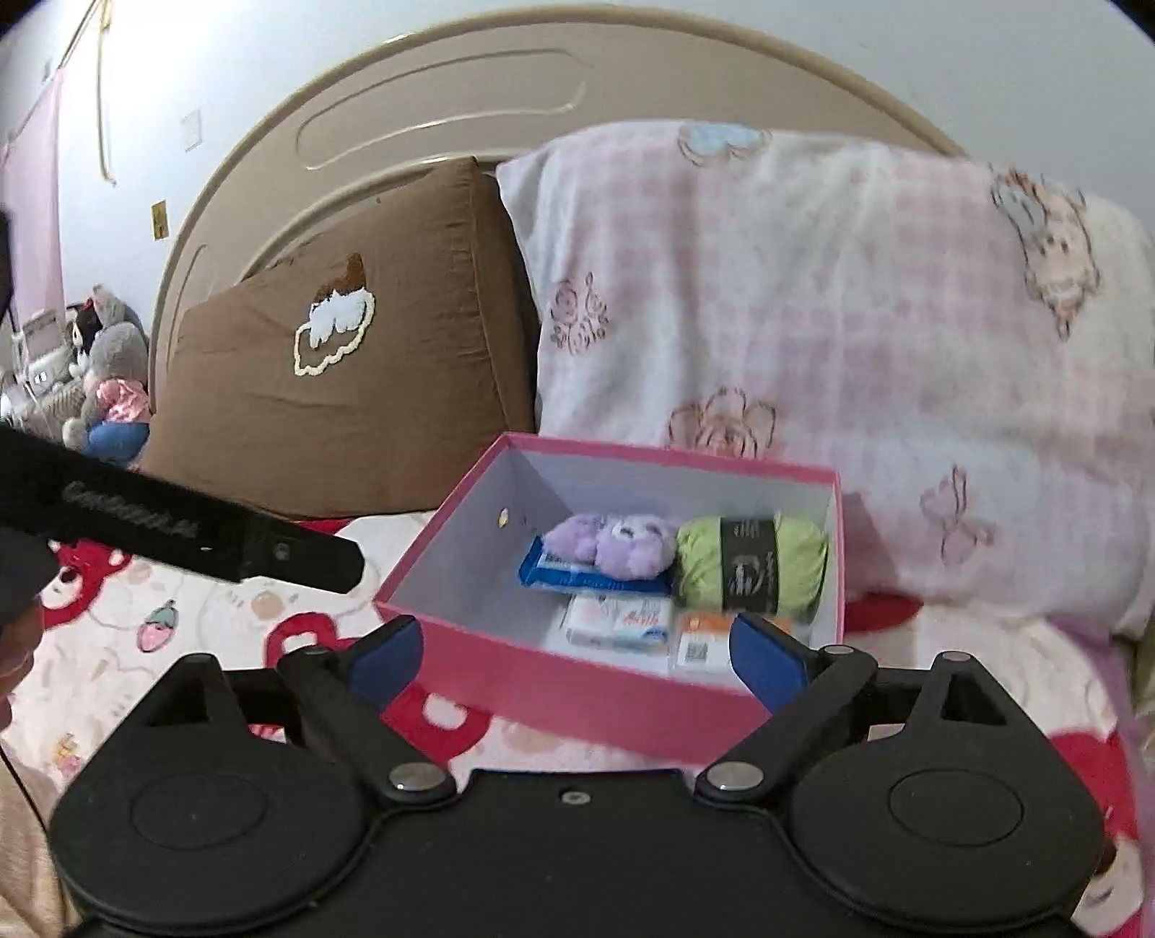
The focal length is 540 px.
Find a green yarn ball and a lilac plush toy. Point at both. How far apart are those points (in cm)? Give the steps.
Green yarn ball: pixel (803, 545), depth ≈ 36.4 cm
Lilac plush toy: pixel (635, 545), depth ≈ 37.9 cm
Offset in the image plane ≈ 12.2 cm
Depth offset = 37.9 - 36.4 = 1.5 cm
Total distance = sqrt(offset in the image plane^2 + depth offset^2) = sqrt(12.2^2 + 1.5^2) = 12.3 cm
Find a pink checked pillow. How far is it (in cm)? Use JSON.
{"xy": [940, 330], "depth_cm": 32.3}
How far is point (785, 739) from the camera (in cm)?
6.3
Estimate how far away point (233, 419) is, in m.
0.569
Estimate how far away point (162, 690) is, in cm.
6.7
